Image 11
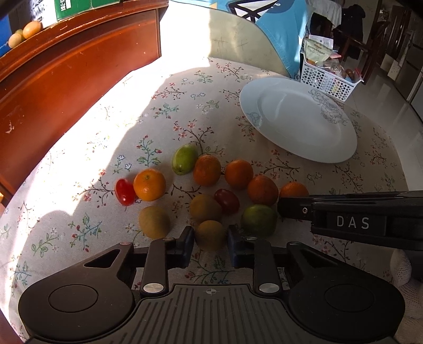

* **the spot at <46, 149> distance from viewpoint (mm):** 226
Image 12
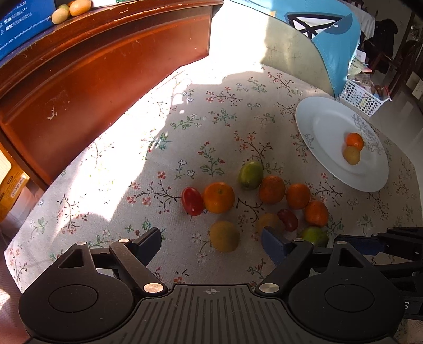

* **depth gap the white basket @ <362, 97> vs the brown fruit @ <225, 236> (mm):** 714
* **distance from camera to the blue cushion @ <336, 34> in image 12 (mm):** 239
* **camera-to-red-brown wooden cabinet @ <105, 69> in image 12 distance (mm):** 207
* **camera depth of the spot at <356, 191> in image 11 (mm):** 214
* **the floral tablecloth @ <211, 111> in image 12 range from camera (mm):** 290
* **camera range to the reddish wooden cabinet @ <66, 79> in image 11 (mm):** 211
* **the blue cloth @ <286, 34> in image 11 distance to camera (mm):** 284
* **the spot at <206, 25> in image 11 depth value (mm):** 326
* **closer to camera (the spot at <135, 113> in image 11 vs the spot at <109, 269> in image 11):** spot at <109, 269> in image 11
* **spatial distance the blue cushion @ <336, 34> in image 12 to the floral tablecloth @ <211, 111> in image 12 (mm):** 298
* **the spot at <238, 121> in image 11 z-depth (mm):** 269
